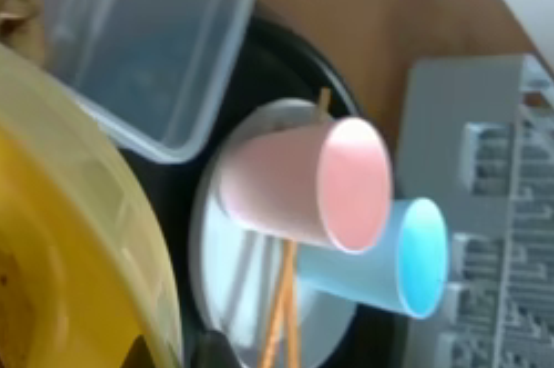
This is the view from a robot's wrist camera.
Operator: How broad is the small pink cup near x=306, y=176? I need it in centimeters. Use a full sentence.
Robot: The breadth of the small pink cup near x=306, y=176 is about 6.5 cm.
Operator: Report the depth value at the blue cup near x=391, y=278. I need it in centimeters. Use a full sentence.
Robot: Seen from the camera, the blue cup near x=391, y=278 lies at a depth of 45.0 cm.
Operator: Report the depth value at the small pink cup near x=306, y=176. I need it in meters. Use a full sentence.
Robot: Seen from the camera, the small pink cup near x=306, y=176 lies at a depth of 0.393 m.
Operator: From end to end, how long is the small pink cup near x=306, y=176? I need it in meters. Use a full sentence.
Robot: The object referred to as the small pink cup near x=306, y=176 is roughly 0.103 m long.
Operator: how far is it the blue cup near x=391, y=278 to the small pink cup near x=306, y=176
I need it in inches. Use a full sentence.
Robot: The vector from the blue cup near x=391, y=278 to the small pink cup near x=306, y=176 has a length of 4.3 in.
